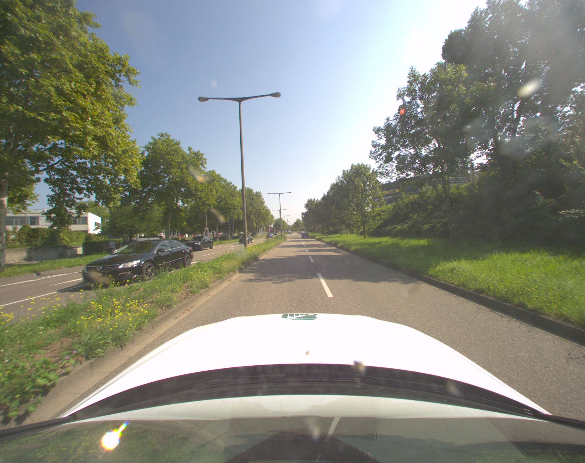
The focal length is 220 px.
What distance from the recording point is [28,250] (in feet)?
64.4

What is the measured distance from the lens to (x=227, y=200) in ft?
127

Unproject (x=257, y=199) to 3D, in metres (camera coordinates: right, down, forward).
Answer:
(-11.46, -8.92, 64.49)

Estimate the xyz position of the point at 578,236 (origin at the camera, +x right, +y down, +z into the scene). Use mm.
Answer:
(9811, 210, 7632)

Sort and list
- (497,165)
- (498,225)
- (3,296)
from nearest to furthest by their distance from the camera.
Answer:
(3,296) → (498,225) → (497,165)

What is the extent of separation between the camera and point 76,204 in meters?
16.0

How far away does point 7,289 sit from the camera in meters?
7.50

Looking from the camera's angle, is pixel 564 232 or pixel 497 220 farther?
pixel 497 220

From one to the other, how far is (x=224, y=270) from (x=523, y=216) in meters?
13.5

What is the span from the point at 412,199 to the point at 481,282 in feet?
83.5

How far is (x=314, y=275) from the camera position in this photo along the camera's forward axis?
750 centimetres

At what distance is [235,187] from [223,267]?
36.0 meters

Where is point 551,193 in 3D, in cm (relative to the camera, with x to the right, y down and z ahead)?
(1182, -166, 1014)

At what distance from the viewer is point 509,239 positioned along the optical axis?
1099cm

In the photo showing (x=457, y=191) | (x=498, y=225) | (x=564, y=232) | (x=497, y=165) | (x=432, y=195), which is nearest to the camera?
(x=564, y=232)

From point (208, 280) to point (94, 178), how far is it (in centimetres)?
1654

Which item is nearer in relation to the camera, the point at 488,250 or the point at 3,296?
the point at 3,296

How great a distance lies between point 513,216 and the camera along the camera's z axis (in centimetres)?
1199

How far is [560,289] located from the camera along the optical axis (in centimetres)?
385

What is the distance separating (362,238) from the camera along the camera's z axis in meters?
28.8

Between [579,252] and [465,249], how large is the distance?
3.43 meters

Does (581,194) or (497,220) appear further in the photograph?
(497,220)

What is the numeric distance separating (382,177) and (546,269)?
10079 millimetres
